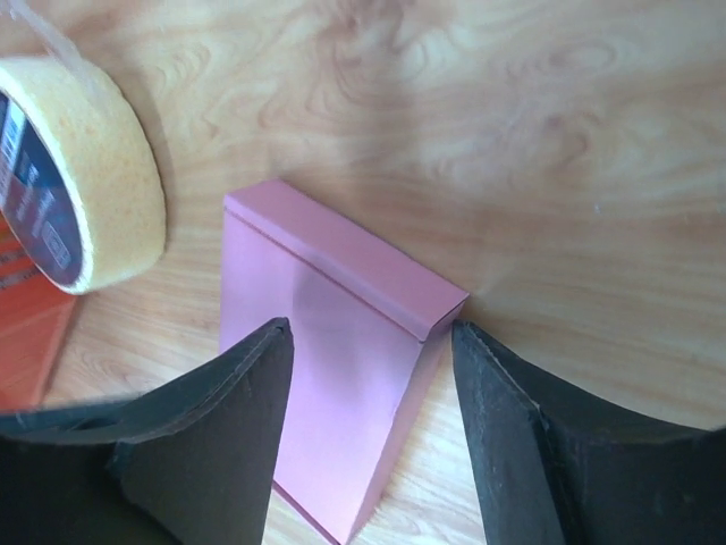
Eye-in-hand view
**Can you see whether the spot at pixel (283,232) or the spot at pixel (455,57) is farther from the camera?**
The spot at pixel (283,232)

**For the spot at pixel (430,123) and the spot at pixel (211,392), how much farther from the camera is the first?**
~4.3 centimetres

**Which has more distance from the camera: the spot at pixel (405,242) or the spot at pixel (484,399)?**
The spot at pixel (405,242)

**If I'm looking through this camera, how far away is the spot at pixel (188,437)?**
~6.8 centimetres

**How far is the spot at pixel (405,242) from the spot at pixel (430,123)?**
~3.7 centimetres

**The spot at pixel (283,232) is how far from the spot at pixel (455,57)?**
~6.9 centimetres

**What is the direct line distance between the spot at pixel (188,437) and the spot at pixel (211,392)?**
~2.0 centimetres

